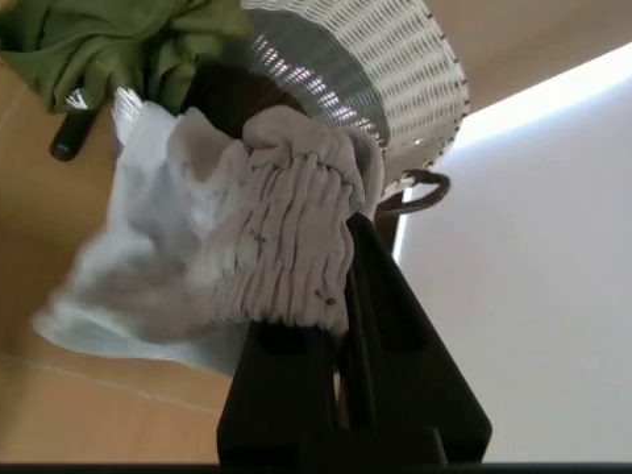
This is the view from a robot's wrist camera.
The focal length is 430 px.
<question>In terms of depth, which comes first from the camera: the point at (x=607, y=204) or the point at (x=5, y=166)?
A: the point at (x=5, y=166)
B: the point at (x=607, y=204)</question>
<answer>A</answer>
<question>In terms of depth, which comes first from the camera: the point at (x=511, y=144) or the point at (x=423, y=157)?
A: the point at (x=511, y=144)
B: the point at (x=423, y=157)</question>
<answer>B</answer>
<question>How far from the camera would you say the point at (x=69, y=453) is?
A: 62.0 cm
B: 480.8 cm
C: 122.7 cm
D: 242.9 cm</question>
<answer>A</answer>
